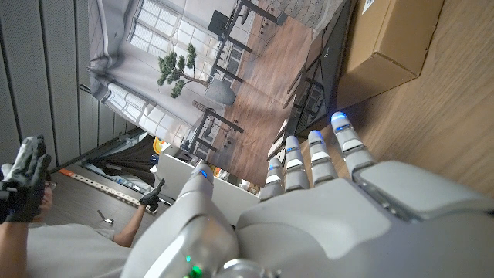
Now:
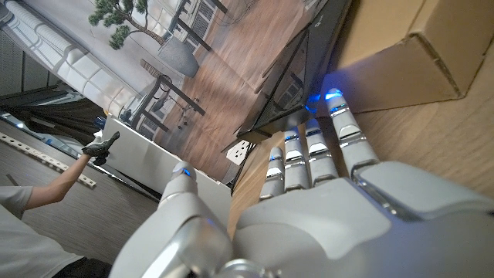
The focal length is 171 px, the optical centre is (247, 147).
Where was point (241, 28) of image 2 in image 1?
[264, 59]
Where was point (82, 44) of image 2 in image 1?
[152, 100]
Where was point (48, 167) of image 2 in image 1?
[121, 202]
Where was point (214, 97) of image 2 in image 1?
[249, 116]
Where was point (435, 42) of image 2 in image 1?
[388, 53]
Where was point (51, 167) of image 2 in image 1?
[123, 201]
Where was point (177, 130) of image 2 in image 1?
[223, 149]
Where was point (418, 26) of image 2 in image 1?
[377, 47]
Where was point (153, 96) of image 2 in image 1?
[203, 126]
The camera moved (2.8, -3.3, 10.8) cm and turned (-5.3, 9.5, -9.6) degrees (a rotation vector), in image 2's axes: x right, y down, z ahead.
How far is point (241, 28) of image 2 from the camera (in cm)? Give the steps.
Match in image 1: (264, 59)
Lens distortion: small, but non-square pixels can throw off triangulation
Depth ≈ 45.7 cm
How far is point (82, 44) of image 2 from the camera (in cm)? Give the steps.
Match in image 1: (152, 100)
Lens distortion: small, but non-square pixels can throw off triangulation
Depth ≈ 51.2 cm
